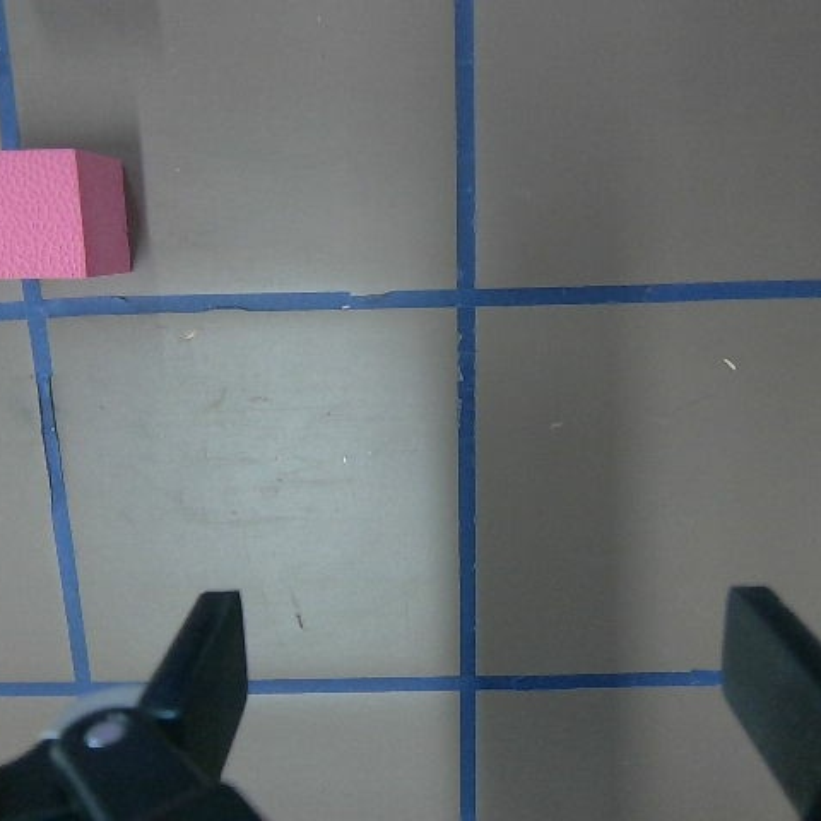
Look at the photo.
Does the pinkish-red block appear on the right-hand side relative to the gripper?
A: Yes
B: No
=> B
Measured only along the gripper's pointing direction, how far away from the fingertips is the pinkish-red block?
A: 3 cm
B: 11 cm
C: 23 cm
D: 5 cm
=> C
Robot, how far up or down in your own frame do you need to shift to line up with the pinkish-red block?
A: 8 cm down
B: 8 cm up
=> B
